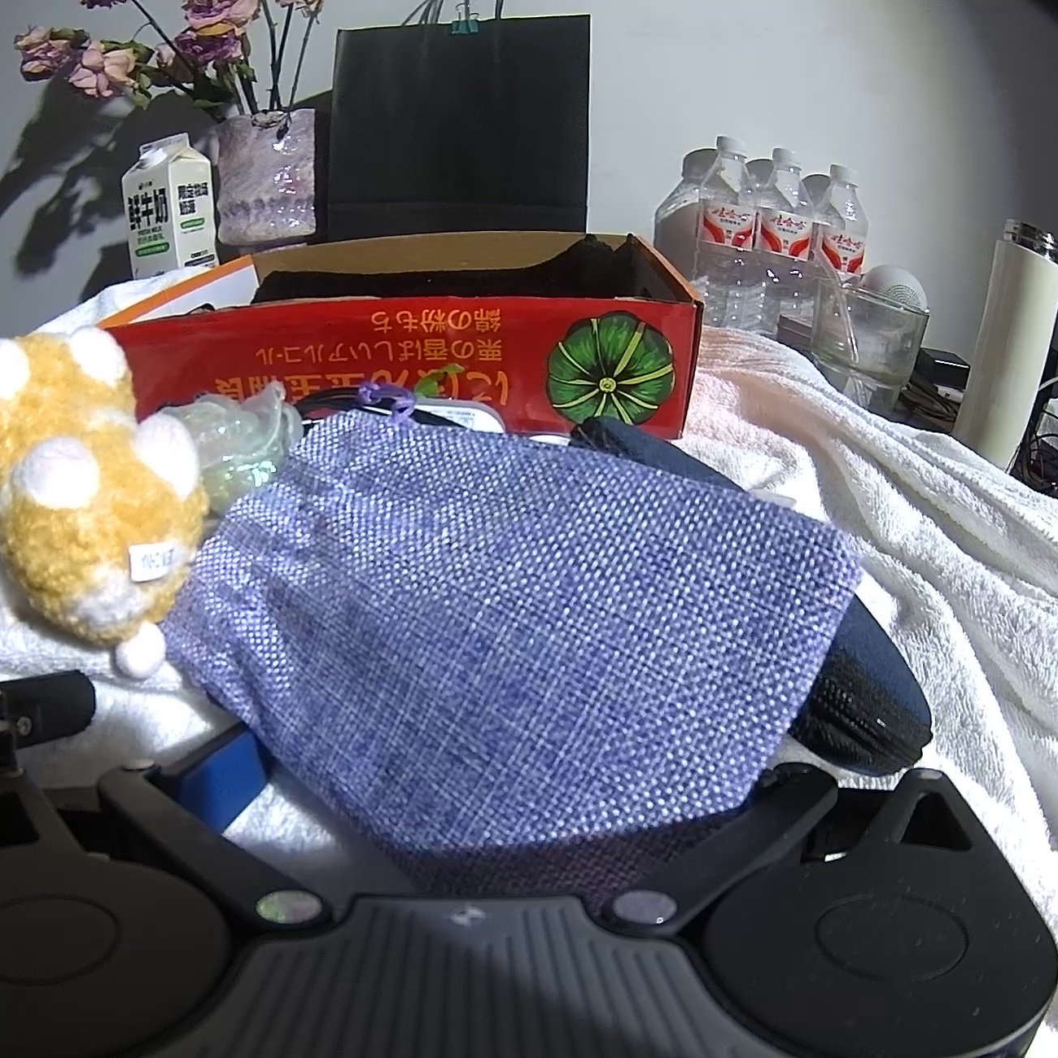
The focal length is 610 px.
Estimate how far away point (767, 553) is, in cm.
9.1
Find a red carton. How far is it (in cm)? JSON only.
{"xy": [404, 359], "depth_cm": 26.0}
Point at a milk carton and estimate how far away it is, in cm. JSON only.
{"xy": [168, 208], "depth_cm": 45.7}
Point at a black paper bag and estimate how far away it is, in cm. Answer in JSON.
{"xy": [461, 123], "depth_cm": 43.0}
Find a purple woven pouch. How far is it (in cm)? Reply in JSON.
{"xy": [509, 603], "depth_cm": 10.8}
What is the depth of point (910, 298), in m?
0.446
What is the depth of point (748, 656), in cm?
8.9
